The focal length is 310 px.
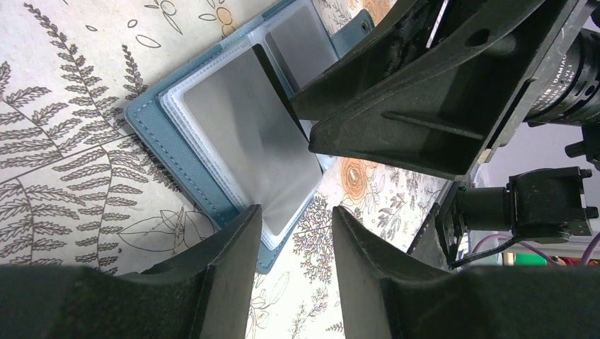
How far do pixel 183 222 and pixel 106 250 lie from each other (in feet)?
0.100

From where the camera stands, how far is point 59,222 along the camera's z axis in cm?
9.7

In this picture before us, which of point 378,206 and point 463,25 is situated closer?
point 463,25

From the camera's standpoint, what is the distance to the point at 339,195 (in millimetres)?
224

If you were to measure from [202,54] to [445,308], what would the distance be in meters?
0.133

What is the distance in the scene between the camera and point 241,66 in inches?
5.81

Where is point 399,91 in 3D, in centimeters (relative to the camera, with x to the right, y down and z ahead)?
(4.1, -3.4, 12.8)

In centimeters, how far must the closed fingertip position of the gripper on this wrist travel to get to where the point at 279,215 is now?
1.7

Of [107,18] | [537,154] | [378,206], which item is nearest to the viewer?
[107,18]

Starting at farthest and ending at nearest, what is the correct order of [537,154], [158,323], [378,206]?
[537,154], [378,206], [158,323]

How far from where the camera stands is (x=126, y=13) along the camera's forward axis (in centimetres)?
11.9

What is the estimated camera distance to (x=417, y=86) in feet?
0.432

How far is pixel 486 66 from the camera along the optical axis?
13.4cm

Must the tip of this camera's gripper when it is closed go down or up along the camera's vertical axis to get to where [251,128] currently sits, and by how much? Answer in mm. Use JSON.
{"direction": "up", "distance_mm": 41}

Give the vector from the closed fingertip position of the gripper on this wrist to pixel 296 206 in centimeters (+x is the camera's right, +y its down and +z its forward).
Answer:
(-0.1, 0.0, 2.3)

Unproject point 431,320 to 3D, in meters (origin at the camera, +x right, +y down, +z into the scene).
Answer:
(0.020, 0.022, 0.045)

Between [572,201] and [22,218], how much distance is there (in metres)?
0.467

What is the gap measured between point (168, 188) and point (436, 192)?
366mm

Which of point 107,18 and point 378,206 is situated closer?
point 107,18

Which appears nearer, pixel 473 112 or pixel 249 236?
pixel 249 236

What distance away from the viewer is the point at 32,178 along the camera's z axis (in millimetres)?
93

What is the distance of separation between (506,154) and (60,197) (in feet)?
2.536

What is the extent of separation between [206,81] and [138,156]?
0.042 m

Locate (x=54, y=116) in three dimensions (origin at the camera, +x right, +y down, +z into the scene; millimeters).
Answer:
(-81, -19, 99)

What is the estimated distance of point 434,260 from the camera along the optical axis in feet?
1.212

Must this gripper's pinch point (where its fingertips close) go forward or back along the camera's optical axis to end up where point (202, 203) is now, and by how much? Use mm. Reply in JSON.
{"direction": "back", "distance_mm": 21}

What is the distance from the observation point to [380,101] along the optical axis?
0.131 metres
